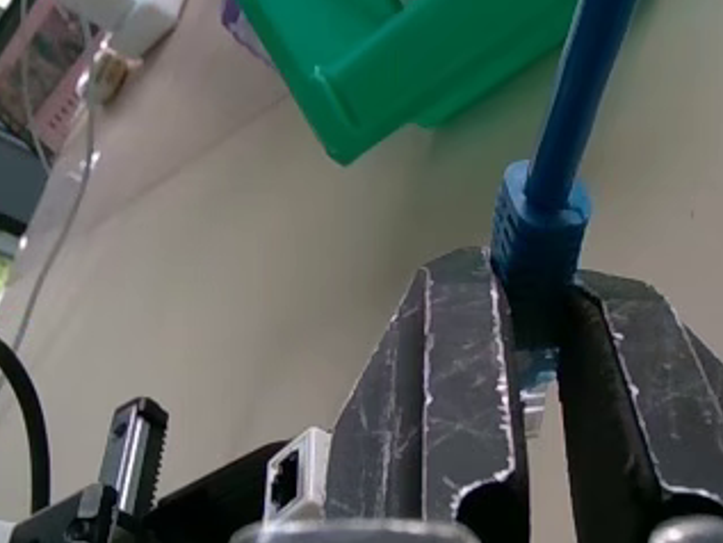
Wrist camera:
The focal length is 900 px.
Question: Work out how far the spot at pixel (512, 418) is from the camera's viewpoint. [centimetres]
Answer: approx. 6.7 cm

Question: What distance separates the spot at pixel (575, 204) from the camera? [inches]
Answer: approx. 3.3 in

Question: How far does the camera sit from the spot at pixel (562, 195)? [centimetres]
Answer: approx. 8.1 cm

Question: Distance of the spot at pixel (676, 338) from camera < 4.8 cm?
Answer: no

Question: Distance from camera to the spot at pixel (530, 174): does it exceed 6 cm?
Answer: yes

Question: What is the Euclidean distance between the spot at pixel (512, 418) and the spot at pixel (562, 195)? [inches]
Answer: approx. 0.9 in

